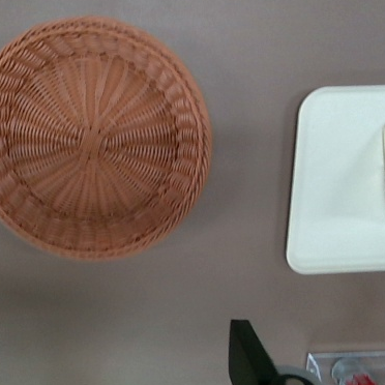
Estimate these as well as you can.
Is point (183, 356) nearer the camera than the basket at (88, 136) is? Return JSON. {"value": false}
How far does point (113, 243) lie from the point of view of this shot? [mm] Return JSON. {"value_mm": 519}
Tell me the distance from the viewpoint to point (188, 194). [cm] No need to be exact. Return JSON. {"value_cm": 50}
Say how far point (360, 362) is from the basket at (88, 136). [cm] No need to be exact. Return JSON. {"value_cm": 56}
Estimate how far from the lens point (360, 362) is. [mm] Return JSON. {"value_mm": 674}
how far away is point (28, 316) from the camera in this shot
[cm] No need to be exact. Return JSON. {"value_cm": 59}
